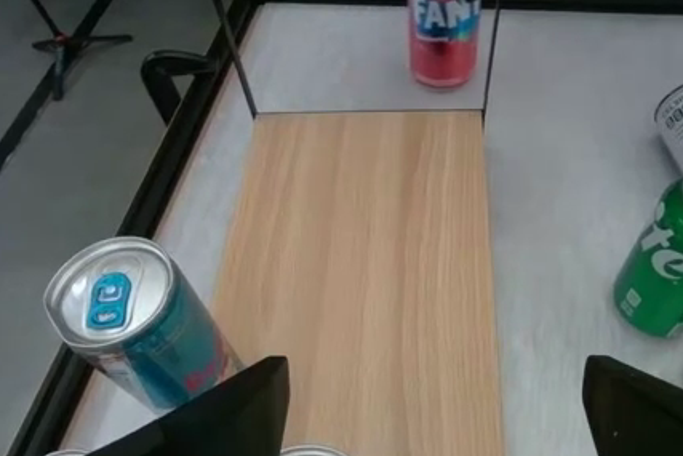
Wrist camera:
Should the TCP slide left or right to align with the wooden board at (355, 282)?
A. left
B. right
A. left
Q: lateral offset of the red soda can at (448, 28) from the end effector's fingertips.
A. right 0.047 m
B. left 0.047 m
A. right 0.047 m
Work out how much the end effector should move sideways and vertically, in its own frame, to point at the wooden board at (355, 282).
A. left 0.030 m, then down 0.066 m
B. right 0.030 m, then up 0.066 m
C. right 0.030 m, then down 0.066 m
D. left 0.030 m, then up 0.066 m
A. left 0.030 m, then down 0.066 m
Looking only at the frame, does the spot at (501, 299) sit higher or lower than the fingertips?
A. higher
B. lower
A. higher
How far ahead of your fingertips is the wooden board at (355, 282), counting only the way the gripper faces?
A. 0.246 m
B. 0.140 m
A. 0.246 m
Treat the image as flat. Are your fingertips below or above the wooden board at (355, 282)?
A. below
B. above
A. below
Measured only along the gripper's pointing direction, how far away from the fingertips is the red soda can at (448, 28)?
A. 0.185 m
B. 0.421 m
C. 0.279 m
B. 0.421 m
